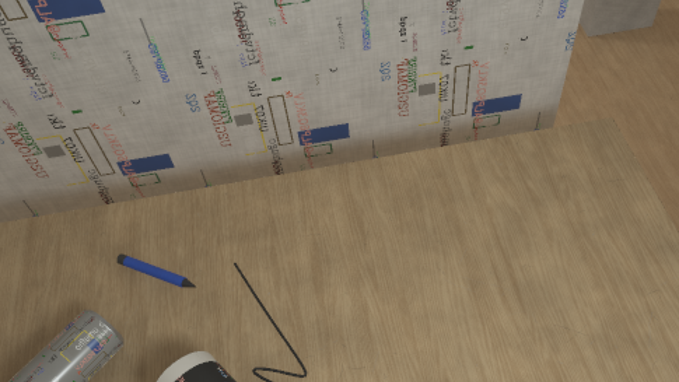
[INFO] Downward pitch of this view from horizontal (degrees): 49°
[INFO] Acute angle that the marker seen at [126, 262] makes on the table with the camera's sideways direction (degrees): 25°
